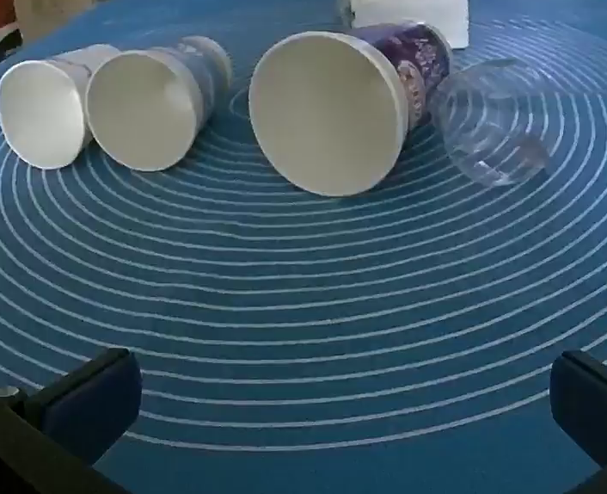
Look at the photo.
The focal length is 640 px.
(1) Pixel x=23, y=21 and pixel x=416, y=185: which is further from the camera?
Solution: Pixel x=23, y=21
(2) Pixel x=416, y=185 is how far from pixel x=23, y=21?
Solution: About 118.3 centimeters
(3) What's the distance to pixel x=374, y=450 from the camera position?
Solution: About 19.1 centimeters
